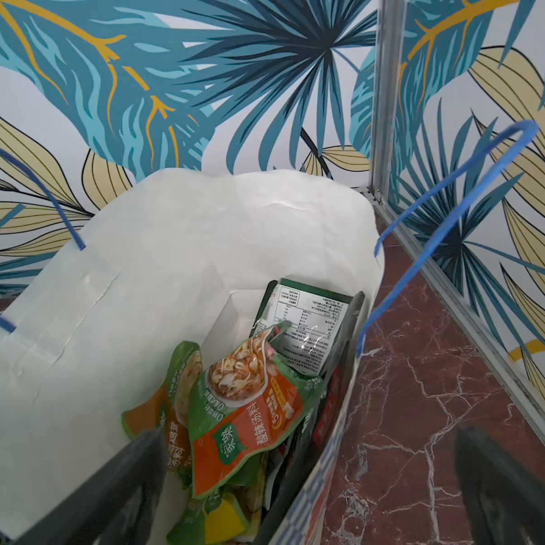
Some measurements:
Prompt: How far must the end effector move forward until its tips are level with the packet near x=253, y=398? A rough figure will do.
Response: 0.17 m

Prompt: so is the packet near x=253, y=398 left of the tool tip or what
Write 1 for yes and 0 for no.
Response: 1

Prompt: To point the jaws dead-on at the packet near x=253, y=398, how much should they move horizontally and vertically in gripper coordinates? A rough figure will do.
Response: 0.06 m left, 0.17 m down

